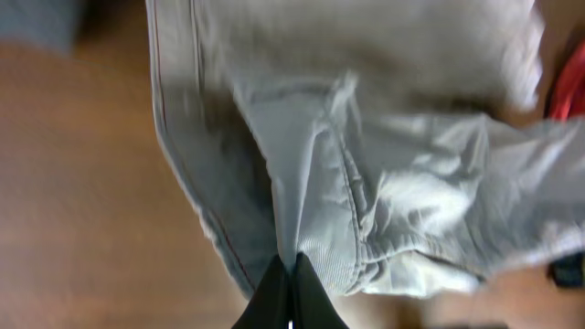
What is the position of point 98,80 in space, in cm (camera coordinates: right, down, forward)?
(-16.2, -7.0, 24.5)

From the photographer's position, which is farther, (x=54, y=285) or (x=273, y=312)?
(x=54, y=285)

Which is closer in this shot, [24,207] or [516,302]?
[24,207]

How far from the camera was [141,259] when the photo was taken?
10.85 inches

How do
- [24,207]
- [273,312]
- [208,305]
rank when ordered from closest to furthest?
[273,312]
[24,207]
[208,305]

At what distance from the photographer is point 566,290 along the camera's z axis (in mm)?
626

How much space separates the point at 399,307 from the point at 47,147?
1.497ft

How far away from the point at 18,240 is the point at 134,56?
0.177 meters

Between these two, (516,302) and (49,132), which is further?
(516,302)

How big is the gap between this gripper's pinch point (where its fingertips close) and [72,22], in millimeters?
226

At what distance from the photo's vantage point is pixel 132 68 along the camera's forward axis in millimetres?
254

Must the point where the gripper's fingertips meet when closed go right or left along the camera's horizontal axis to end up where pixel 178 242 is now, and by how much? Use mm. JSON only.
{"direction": "left", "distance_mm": 110}

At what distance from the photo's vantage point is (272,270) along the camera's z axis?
0.080 meters

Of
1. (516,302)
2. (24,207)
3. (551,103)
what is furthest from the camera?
(516,302)

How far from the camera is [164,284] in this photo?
0.287 metres

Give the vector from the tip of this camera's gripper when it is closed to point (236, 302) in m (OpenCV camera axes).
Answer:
(-0.061, 0.115, 0.225)

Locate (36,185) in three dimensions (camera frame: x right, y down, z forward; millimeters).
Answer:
(-207, 16, 237)

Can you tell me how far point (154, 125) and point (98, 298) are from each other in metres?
0.164

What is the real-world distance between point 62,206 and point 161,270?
4.00 inches

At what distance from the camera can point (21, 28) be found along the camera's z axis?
0.194 metres

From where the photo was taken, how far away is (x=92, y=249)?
0.258m

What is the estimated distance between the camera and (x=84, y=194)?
251 mm

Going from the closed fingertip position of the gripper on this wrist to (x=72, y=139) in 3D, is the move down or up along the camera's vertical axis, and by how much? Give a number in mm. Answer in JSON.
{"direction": "up", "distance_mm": 55}

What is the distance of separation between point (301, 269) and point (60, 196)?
25.5 cm

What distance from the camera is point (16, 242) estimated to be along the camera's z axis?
0.775ft

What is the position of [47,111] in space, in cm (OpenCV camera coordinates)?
(-19.6, -4.2, 23.4)

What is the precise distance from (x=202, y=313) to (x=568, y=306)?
78.1 cm
